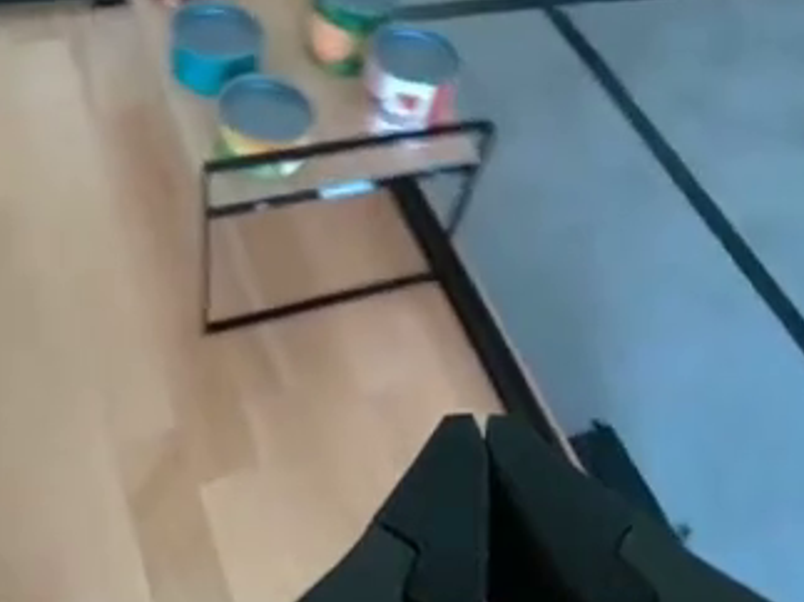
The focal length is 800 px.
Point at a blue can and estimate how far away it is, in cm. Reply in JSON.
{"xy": [220, 36], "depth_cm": 54.3}
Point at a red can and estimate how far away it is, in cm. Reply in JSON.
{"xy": [411, 60], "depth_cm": 53.2}
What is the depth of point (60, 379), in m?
0.58
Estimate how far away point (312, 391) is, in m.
0.61
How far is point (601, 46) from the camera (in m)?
2.42
